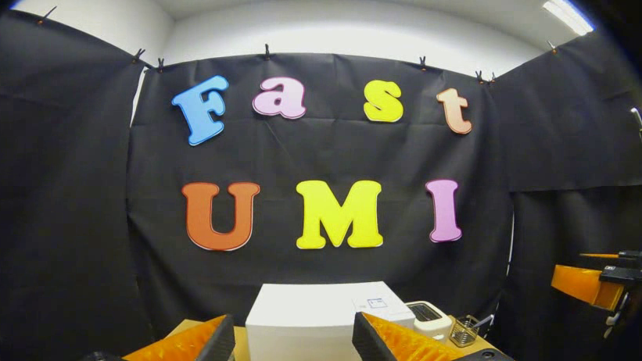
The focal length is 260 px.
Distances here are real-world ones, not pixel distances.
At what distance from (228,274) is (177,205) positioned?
36.2 cm

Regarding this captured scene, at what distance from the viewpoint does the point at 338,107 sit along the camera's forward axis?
1.013 meters

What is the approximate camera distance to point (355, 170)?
3.222ft

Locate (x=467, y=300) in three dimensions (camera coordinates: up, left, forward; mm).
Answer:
(-581, -681, 865)

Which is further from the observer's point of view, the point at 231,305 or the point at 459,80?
the point at 459,80

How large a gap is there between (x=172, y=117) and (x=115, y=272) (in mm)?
759

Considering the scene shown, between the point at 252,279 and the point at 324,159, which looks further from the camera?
the point at 324,159

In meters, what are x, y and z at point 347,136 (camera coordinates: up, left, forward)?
(0.204, -0.109, 0.995)

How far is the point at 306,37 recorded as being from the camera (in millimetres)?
1095

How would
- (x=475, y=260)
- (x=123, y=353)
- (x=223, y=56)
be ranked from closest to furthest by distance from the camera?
(x=123, y=353) → (x=475, y=260) → (x=223, y=56)

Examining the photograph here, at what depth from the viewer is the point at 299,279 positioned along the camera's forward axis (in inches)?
34.33

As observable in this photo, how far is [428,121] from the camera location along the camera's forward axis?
3.388 ft

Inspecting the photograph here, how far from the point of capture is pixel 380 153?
3.293 feet

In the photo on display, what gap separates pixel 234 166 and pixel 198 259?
428 mm

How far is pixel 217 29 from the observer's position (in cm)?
105.5

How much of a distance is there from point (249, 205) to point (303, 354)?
0.622 m

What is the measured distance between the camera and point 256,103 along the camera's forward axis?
0.974 m

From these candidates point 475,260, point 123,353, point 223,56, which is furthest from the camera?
point 223,56

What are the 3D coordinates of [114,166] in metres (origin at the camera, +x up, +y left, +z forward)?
(0.092, 0.776, 0.713)

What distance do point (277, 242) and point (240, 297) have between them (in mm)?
286

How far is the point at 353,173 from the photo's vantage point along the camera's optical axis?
980 mm

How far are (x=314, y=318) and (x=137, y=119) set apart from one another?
3.600ft
